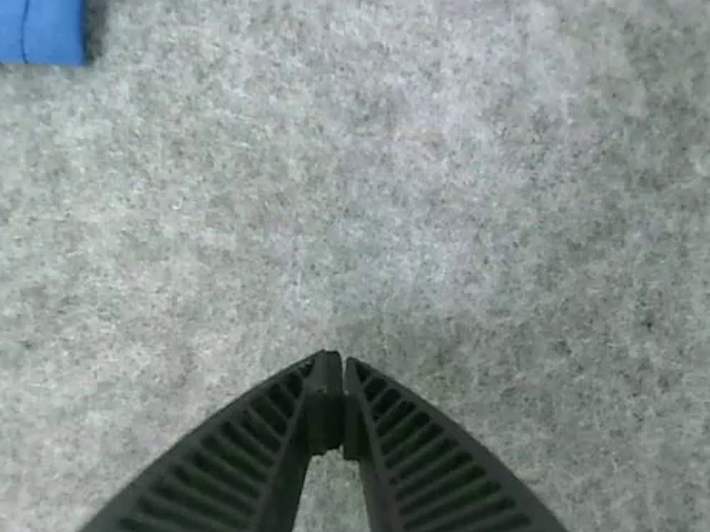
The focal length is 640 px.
the spot at (347, 316) camera range	13.9 centimeters.
camera-to-spot at (577, 275) distance	14.0 centimeters.
the spot at (206, 401) depth	13.7 centimeters.
sensor-to-spot at (670, 202) distance	14.2 centimeters.
